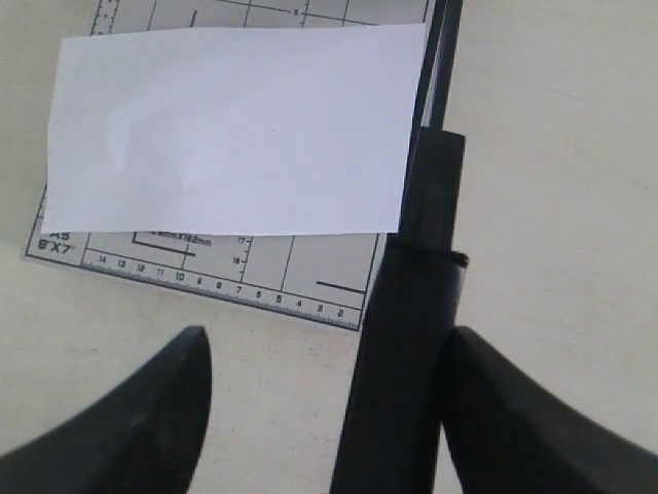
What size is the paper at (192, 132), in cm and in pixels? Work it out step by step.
True size ≈ 18.4 cm
Edges: (48, 134), (409, 129)
Size in the image = √((409 − 48)² + (134 − 129)²) = 361 px
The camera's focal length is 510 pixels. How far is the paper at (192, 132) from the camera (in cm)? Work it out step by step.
Depth = focal length × true size ÷ size in the image = 510 × 18.4 ÷ 361 = 26.0 cm
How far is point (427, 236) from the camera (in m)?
0.13
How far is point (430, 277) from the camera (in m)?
0.11
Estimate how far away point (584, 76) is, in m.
0.28
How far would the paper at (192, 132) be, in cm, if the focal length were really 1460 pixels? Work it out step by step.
Depth = focal length × true size ÷ size in the image = 1460 × 18.4 ÷ 361 = 74.4 cm
